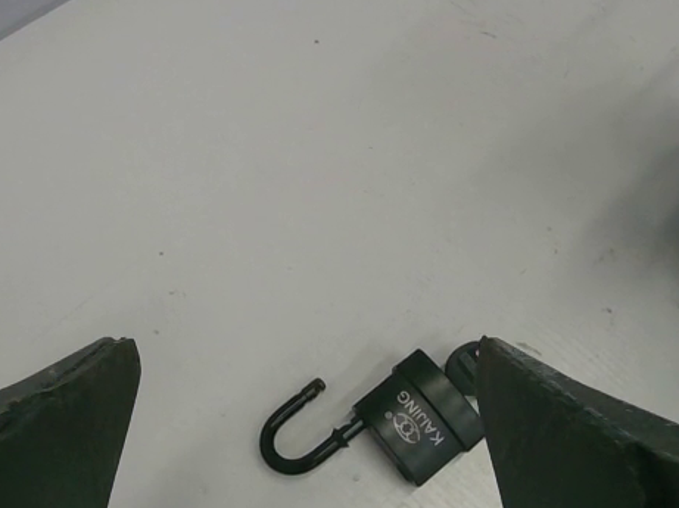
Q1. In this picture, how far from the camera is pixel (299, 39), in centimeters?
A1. Close to 47.1 cm.

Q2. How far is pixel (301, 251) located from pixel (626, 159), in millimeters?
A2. Straight line: 235 mm.

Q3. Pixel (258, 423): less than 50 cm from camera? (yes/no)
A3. Yes.

